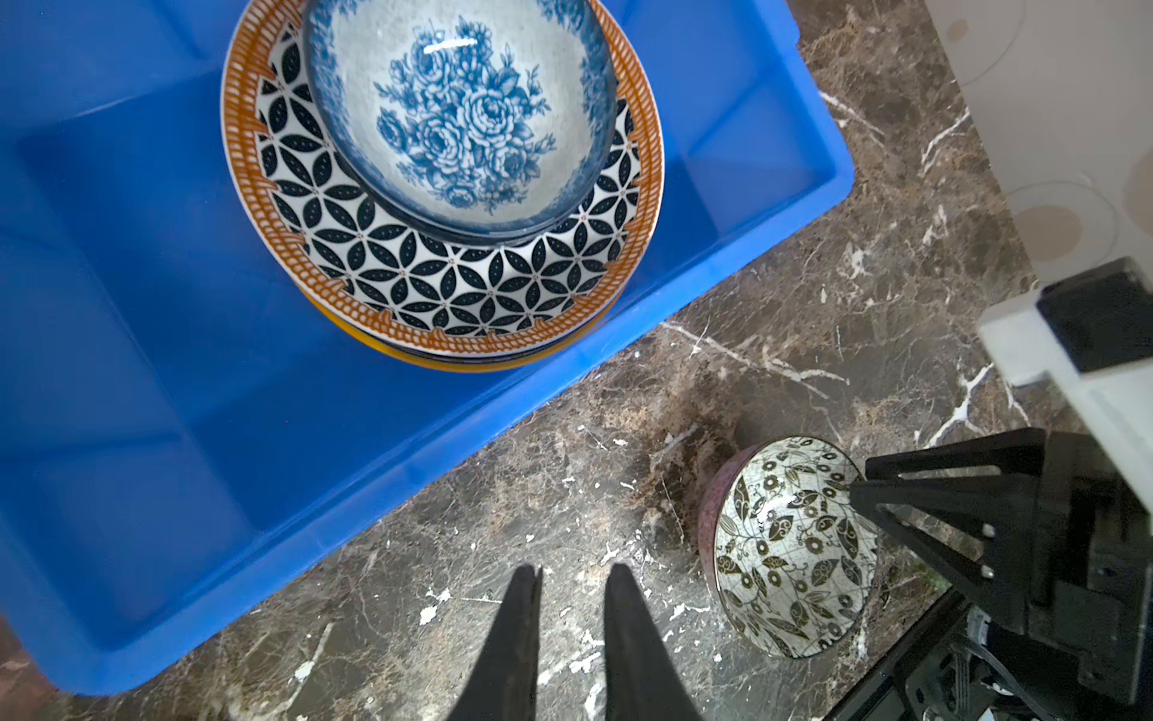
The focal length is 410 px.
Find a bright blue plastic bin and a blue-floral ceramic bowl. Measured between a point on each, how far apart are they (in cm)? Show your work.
Bright blue plastic bin: at (210, 444), depth ≈ 20.3 cm
Blue-floral ceramic bowl: at (466, 98), depth ≈ 19.8 cm
Offset across the image ≈ 20.6 cm
Depth offset = 20.3 - 19.8 = 0.5 cm
Total distance = √(offset across the image² + depth offset²) = √(20.6² + 0.5²) = 20.6 cm
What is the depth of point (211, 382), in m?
0.21
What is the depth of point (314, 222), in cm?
19.0
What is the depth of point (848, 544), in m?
0.26
